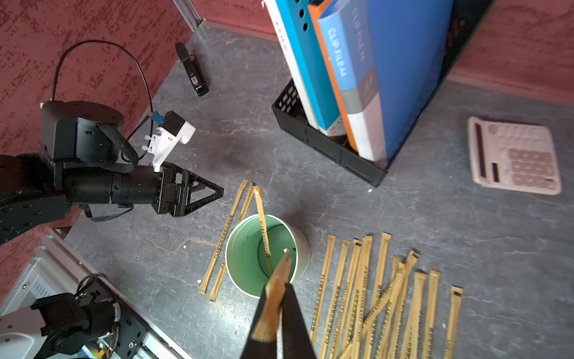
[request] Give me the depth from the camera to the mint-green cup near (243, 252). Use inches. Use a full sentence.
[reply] The z-distance from the camera to the mint-green cup near (243, 252) is 14.7 in.
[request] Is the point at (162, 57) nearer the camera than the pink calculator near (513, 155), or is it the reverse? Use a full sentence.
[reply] Between the point at (162, 57) and the pink calculator near (513, 155), the one more in the foreground is the pink calculator near (513, 155).
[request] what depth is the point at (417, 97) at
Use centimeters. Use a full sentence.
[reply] The distance between the lens and the point at (417, 97) is 39.3 cm.
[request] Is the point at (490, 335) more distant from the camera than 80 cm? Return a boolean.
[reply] False
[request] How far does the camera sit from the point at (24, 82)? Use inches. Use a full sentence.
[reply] Seen from the camera, the point at (24, 82) lies at a depth of 17.4 in.
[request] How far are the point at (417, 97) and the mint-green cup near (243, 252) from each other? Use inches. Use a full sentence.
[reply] Taking depth into account, the point at (417, 97) and the mint-green cup near (243, 252) are 15.7 in apart.
